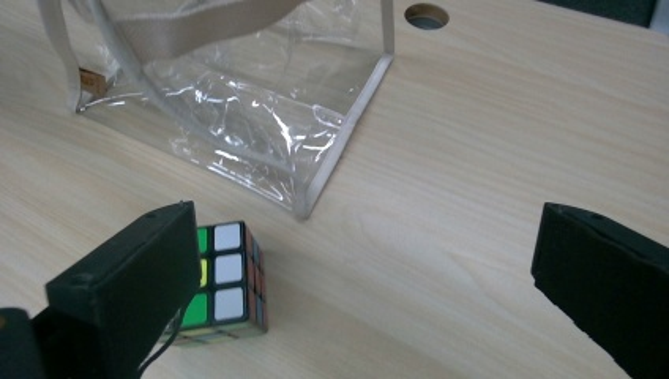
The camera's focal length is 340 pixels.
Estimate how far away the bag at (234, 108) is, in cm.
31.6
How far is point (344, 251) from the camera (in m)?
0.247
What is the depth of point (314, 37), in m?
0.366
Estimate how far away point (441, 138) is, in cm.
29.7
